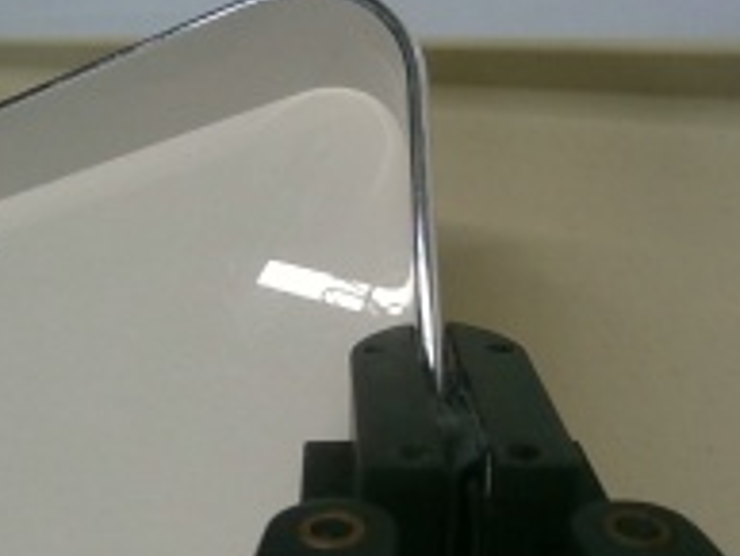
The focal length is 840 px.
What depth does the camera see point (323,55) at? Write numbers in words. sixteen centimetres
Point (423,254): more than 15 centimetres from the lens or not? no
between point (274,120) and point (734,389) which is further from camera point (274,120)
How far does point (308,370) lie from the point of view of this shot? Write numbers in words. thirteen centimetres
From the viewpoint of this shot, is point (36,67) under 50 centimetres away? yes
Distance from point (323,55) to point (343,458)? Write numbers in words. ten centimetres
What is the Euclidean distance between point (274,120) and point (734,389)? Write numbers in words. ten centimetres
i need the depth for point (343,458)
Write numbers in words. eight centimetres
